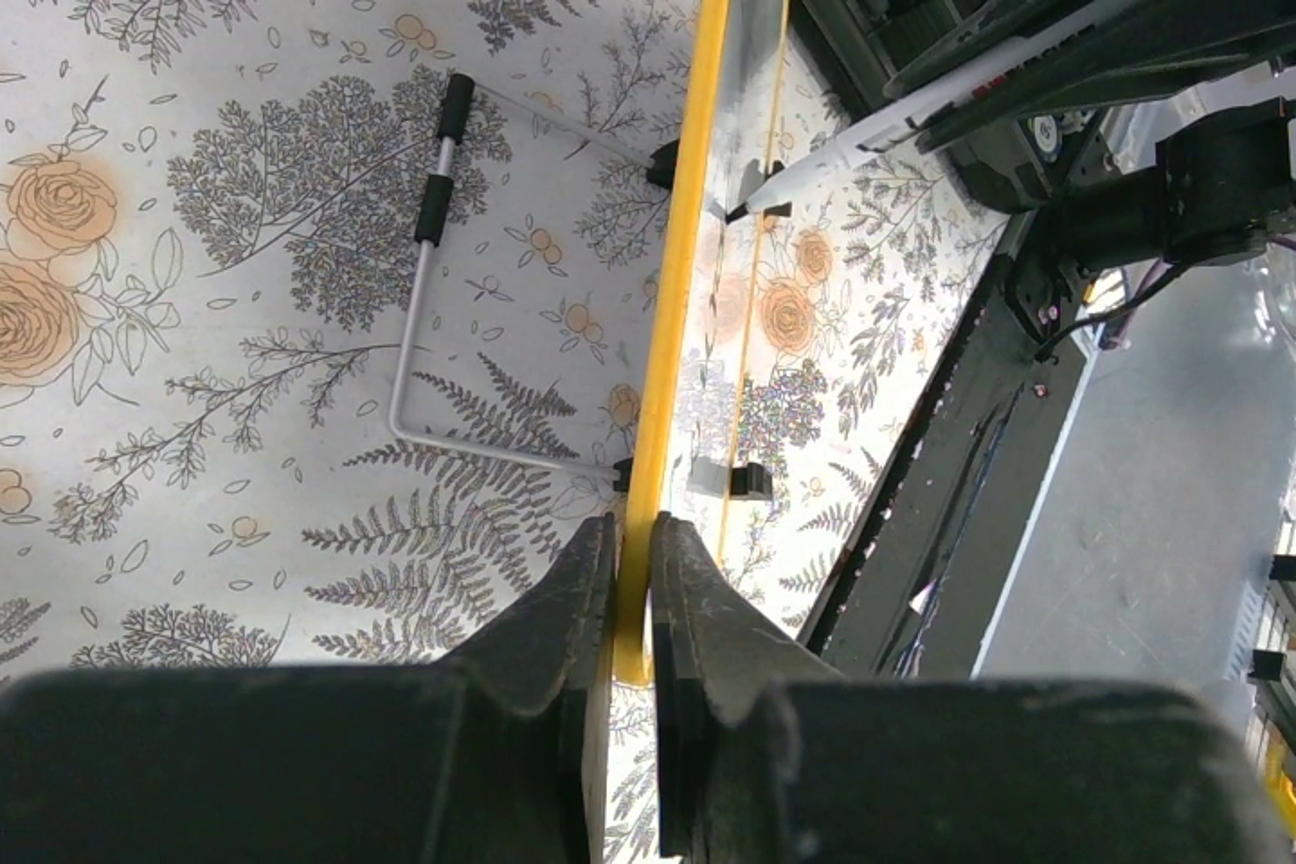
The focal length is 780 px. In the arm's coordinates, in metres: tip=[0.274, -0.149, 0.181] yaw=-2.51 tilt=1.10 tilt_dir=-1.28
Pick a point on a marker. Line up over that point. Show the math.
Marker: at (886, 126)
Where the gripper would land: (396, 536)
Error right in the image ≈ 0.071 m
Error up in the image ≈ 0.104 m
Image right, in the arm's axes = (cos(yaw), sin(yaw)) = (cos(-2.51), sin(-2.51)) = (-0.807, -0.590)
Image up, in the arm's axes = (-sin(yaw), cos(yaw)) = (0.590, -0.807)
Move = error right · image right + error up · image up = 0.071 · (-0.807, -0.590) + 0.104 · (0.590, -0.807) = (0.004, -0.126) m
Goal = tip + move = (0.274, -0.149) + (0.004, -0.126) = (0.278, -0.275) m
Length of the move = √(0.004² + (-0.126)²) = 0.126 m
Lined up before the move (within 0.02 m)? 0.126 ≥ 0.02, so no
